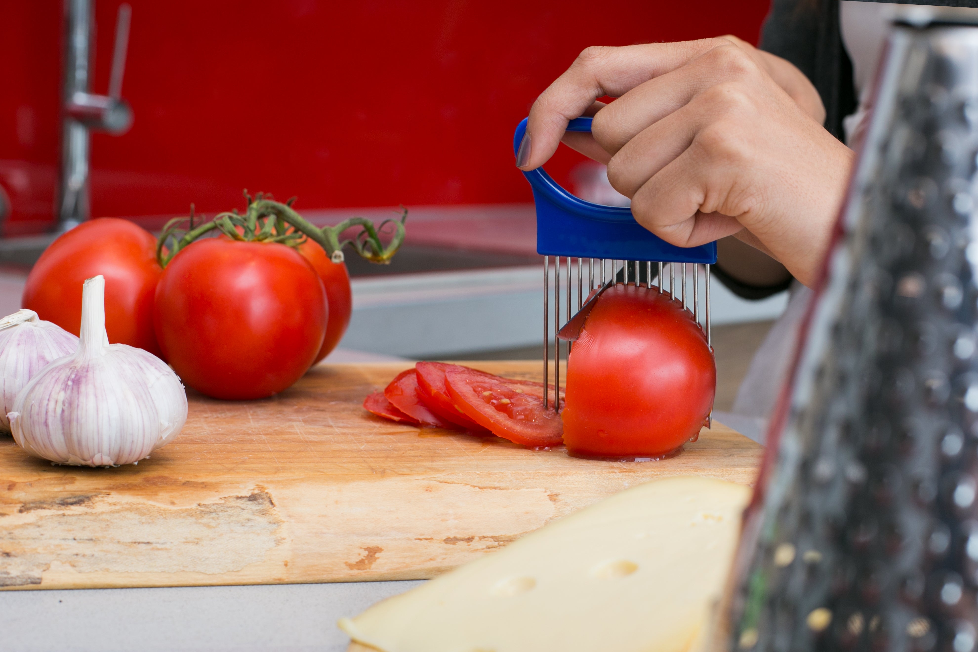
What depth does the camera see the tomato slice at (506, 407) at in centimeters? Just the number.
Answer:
59.5
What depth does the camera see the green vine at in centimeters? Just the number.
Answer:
68.5
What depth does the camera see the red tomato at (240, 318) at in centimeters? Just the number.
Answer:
62.5
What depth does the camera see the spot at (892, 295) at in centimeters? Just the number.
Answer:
31.7
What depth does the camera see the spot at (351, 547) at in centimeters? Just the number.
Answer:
51.6
